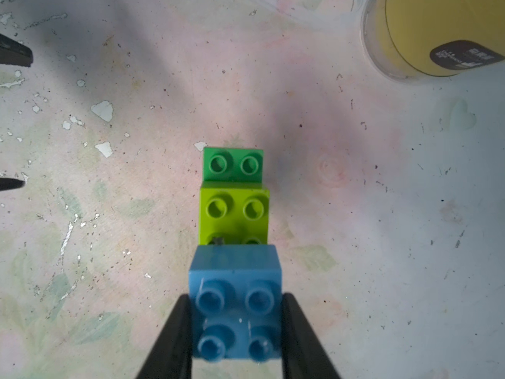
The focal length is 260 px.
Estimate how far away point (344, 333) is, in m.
0.300
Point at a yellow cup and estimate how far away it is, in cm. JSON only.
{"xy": [479, 0], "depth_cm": 15.7}
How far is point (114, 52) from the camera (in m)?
0.260
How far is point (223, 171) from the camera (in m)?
0.118
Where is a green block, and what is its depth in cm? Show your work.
Location: (233, 204)
Endpoints: (199, 213), (268, 214)
Size in pixels = √((268 − 199)² + (214 − 213)²) = 69 px
Actual size ≈ 2.9 cm
Depth = focal length × actual size ÷ size in pixels = 260 × 2.9 ÷ 69 = 10.9 cm
